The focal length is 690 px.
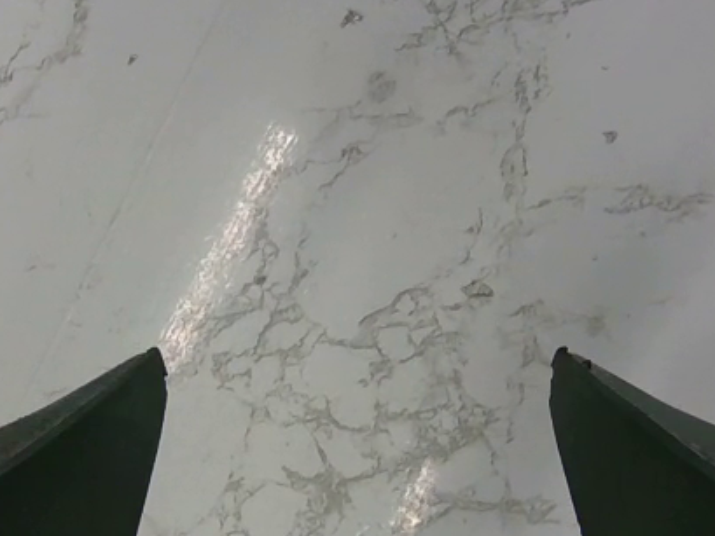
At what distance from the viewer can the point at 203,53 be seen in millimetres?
306

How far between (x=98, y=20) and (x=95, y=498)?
26.6cm

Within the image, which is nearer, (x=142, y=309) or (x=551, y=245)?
(x=551, y=245)

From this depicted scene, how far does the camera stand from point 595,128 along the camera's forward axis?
0.28m

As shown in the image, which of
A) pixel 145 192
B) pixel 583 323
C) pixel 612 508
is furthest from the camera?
pixel 145 192

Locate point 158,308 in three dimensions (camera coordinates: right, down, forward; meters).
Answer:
(-0.092, 0.019, 0.318)

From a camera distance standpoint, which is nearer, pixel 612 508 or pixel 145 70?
pixel 612 508

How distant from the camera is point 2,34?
1.066 feet

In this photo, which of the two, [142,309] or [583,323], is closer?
[583,323]

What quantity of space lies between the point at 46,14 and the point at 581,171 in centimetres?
25.3

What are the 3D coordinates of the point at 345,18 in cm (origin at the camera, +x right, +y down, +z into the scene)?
(-0.5, -10.7, 29.3)

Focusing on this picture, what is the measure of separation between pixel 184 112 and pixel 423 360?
6.07 inches

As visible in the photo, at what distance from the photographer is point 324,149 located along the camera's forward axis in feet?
0.98

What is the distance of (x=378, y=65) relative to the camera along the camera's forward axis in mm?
291

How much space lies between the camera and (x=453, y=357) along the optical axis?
29.2cm

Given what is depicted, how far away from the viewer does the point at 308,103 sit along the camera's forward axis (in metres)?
0.30

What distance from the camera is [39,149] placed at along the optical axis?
0.33 meters

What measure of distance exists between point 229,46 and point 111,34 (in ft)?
0.19

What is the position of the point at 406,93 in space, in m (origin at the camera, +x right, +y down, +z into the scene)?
(0.021, -0.074, 0.290)

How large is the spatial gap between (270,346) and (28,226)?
0.13 m

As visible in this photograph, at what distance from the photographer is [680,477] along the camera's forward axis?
88mm

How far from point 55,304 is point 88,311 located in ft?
0.06

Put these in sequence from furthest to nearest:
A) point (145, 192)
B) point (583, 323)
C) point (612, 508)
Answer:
1. point (145, 192)
2. point (583, 323)
3. point (612, 508)
